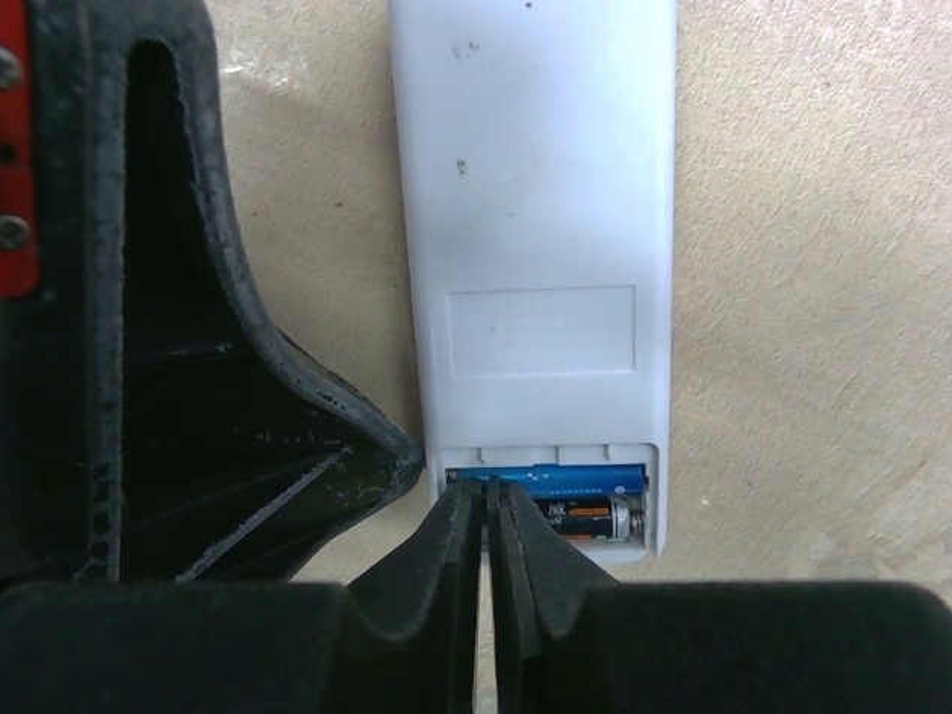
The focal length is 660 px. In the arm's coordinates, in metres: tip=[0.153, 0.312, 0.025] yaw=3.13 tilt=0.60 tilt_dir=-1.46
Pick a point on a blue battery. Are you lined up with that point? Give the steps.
Blue battery: pixel (550, 480)
Where the gripper would land if lowered straight down: (490, 464)
Offset right in the picture ≈ 0.014 m
Offset up in the picture ≈ 0.002 m
Picture right, in the arm's axes = (cos(yaw), sin(yaw)) = (cos(3.13), sin(3.13)) = (-1.000, 0.012)
Picture up, in the arm's axes = (-sin(yaw), cos(yaw)) = (-0.012, -1.000)
Move = offset right * picture right + offset up * picture up = 0.014 * (-1.000, 0.012) + 0.002 * (-0.012, -1.000) = (-0.014, -0.002) m
Target = tip + move = (0.153, 0.312) + (-0.014, -0.002) = (0.139, 0.310) m
Length of the move = sqrt((-0.014)^2 + (-0.002)^2) = 0.014 m
Lined up (within 0.02 m)? 0.014 < 0.02, so yes
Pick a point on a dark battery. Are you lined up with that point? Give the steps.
Dark battery: pixel (600, 518)
Where the gripper would land if lowered straight down: (490, 464)
Offset right in the picture ≈ 0.026 m
Offset up in the picture ≈ -0.008 m
Picture right, in the arm's axes = (cos(yaw), sin(yaw)) = (cos(3.13), sin(3.13)) = (-1.000, 0.012)
Picture up, in the arm's axes = (-sin(yaw), cos(yaw)) = (-0.012, -1.000)
Move = offset right * picture right + offset up * picture up = 0.026 * (-1.000, 0.012) + (-0.008) * (-0.012, -1.000) = (-0.026, 0.008) m
Target = tip + move = (0.153, 0.312) + (-0.026, 0.008) = (0.127, 0.320) m
Length of the move = sqrt((-0.026)^2 + 0.008^2) = 0.027 m
Lined up (within 0.02 m)? 0.027 >= 0.02, so no
